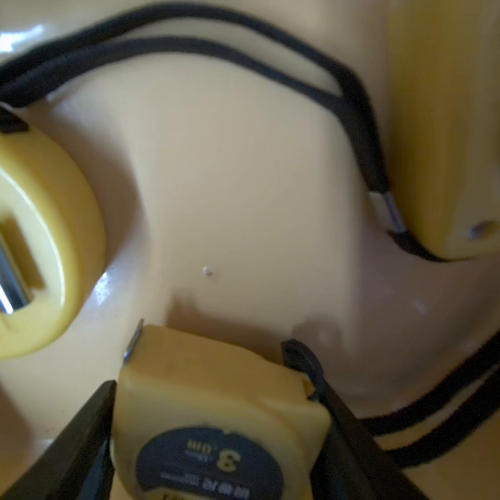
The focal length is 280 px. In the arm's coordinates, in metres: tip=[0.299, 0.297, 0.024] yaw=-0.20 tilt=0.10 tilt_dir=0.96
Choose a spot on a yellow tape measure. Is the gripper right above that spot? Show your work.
Yellow tape measure: at (222, 432)
Going straight down, the gripper lands at: (211, 401)
Gap right in the picture ≈ 0.002 m
Gap up in the picture ≈ 0.017 m (as if seen from straight overhead; perspective puts the point's pixel below the landing spot)
Picture right, in the arm's axes = (cos(yaw), sin(yaw)) = (cos(-0.20), sin(-0.20)) = (0.980, -0.199)
Picture up, in the arm's axes = (-sin(yaw), cos(yaw)) = (0.199, 0.980)
Move = gap right × picture right + gap up × picture up = 0.002 × (0.980, -0.199) + 0.017 × (0.199, 0.980) = (0.005, 0.016) m
Target = tip + move = (0.299, 0.297) + (0.005, 0.016) = (0.304, 0.313) m
Length of the move = √(0.005² + 0.016²) = 0.017 m
Lined up (within 0.02 m)? 0.017 < 0.02, so yes
